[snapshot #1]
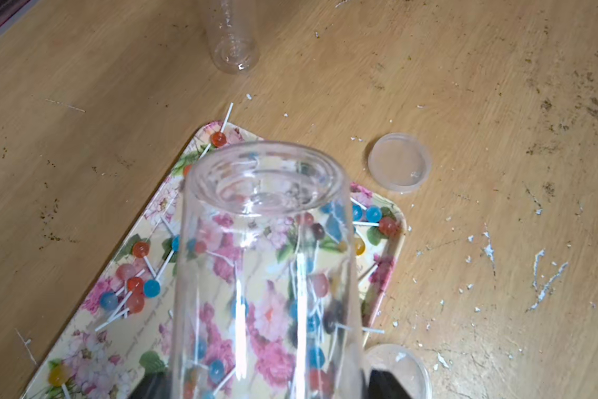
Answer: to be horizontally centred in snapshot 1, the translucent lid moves left.
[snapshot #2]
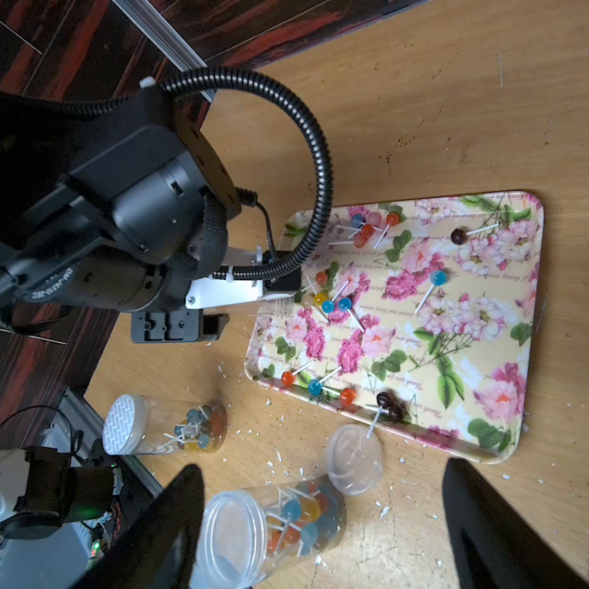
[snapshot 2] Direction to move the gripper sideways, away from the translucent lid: right.
